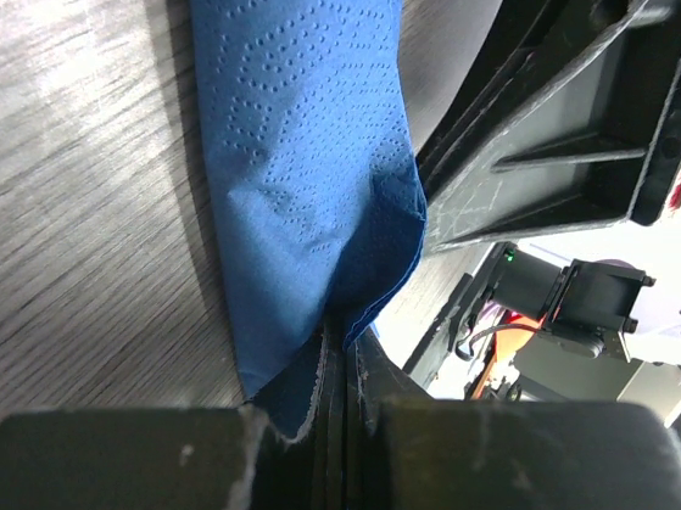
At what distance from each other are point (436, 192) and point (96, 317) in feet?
0.28

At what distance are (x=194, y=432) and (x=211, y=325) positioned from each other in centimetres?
8.4

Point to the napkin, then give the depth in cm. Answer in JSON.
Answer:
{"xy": [308, 178], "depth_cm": 9.6}

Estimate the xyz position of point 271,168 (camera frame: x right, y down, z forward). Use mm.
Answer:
(-13, -16, 87)

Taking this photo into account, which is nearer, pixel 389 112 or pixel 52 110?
pixel 52 110

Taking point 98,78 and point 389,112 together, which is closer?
point 98,78

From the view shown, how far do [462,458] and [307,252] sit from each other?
0.08 m

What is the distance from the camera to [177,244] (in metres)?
0.09

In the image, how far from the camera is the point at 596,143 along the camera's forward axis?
5.53 inches

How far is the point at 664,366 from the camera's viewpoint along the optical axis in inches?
39.61

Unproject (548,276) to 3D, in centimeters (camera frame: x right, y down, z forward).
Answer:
(20.4, 2.2, 46.2)

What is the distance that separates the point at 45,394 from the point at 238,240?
42 mm

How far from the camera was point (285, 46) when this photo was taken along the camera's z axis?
0.251 ft

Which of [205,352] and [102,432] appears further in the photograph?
[205,352]

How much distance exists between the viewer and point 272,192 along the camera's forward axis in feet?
0.30

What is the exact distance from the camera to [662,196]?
0.462ft

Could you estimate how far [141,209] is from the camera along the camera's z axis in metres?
0.08

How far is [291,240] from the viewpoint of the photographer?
0.10 meters
